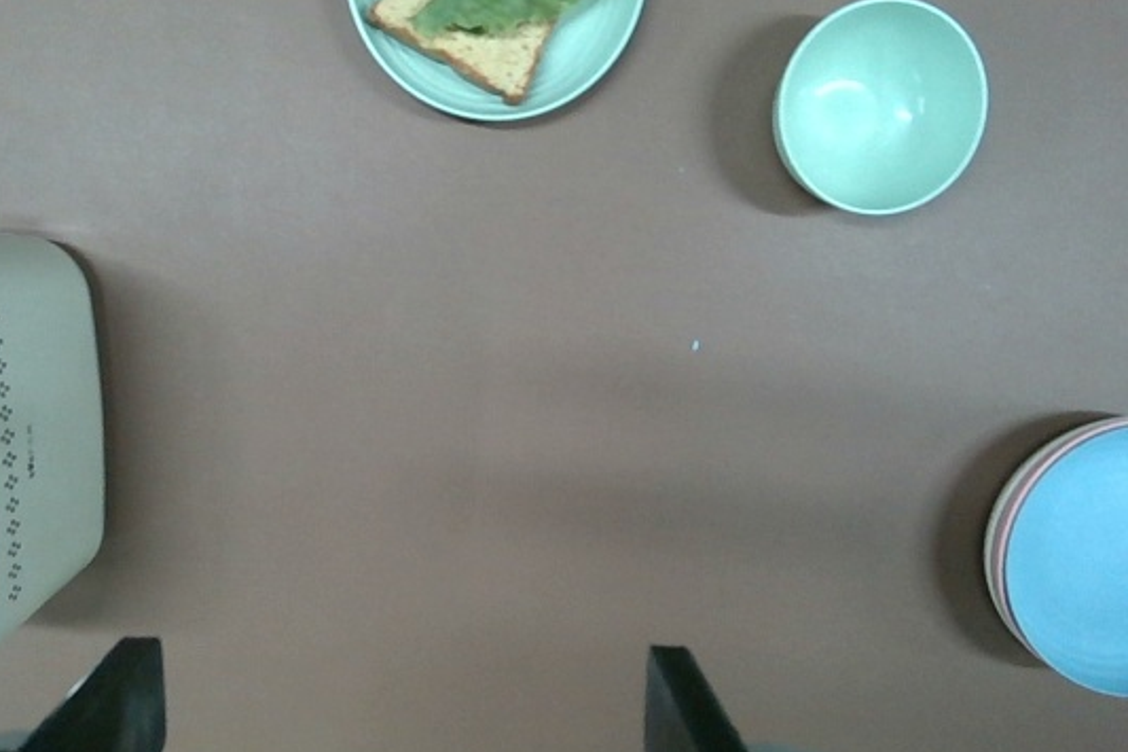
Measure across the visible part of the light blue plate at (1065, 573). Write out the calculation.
True size ≈ 16.7 cm
Edge pixels: (1065, 450), (1065, 674)
Size in the image = 674 - 450 = 224 px
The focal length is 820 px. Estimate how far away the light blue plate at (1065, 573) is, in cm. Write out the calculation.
Depth = focal length × true size / size in the image = 820 × 16.7 / 224 = 61.1 cm
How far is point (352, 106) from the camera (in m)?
0.57
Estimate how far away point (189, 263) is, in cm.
58.5
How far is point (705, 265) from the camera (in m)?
0.59
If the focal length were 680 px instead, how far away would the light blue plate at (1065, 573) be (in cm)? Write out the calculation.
Depth = focal length × true size / size in the image = 680 × 16.7 / 224 = 50.7 cm
